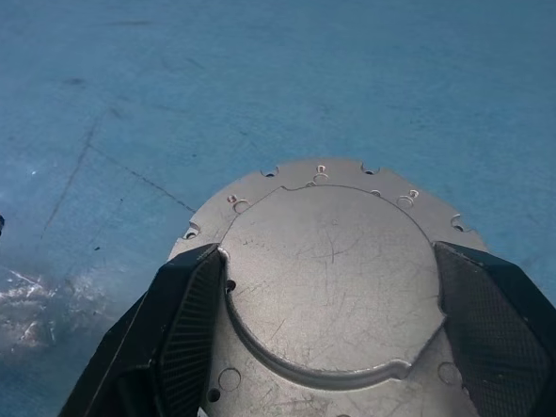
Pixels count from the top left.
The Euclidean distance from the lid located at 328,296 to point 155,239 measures 9.4 cm.
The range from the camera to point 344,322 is 8.6 cm.
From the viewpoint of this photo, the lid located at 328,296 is 9.0 cm away.
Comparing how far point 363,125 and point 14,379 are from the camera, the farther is point 363,125.
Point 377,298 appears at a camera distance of 9.0 cm.
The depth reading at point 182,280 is 7.6 cm.
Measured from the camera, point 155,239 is 15.9 cm away.
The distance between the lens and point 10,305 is 14.5 cm.
